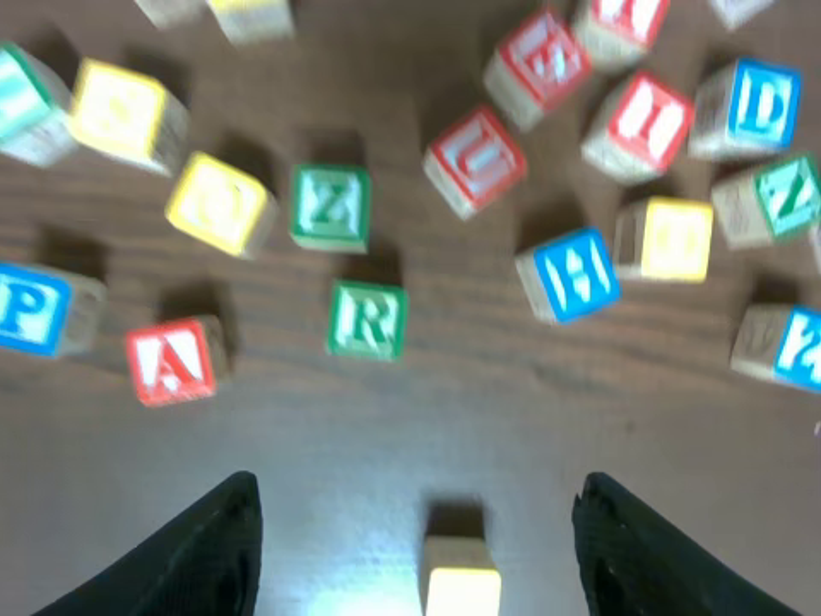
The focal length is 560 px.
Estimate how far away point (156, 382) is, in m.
0.22
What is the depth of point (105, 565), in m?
0.25
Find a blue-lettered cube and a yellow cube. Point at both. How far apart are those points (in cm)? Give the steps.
Blue-lettered cube: pixel (565, 271), depth ≈ 22.9 cm
Yellow cube: pixel (223, 211), depth ≈ 21.6 cm
Offset across the image ≈ 13.8 cm
Depth offset = 22.9 - 21.6 = 1.3 cm
Total distance = √(offset across the image² + depth offset²) = √(13.8² + 1.3²) = 13.9 cm
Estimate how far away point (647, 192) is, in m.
0.26
